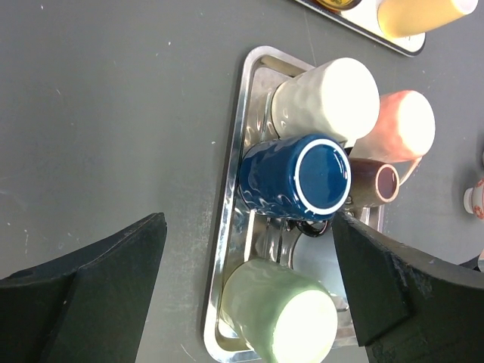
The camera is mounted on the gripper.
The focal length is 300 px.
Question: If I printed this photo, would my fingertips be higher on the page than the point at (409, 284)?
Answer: Yep.

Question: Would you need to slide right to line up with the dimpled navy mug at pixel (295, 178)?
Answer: Yep

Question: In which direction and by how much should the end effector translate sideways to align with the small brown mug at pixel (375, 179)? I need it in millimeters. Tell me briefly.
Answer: Approximately 134mm to the right.

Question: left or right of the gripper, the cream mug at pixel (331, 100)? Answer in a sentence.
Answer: For the cream mug at pixel (331, 100), it's right.

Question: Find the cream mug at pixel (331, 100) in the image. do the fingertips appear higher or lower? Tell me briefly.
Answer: In the image, the fingertips appear lower than the cream mug at pixel (331, 100).

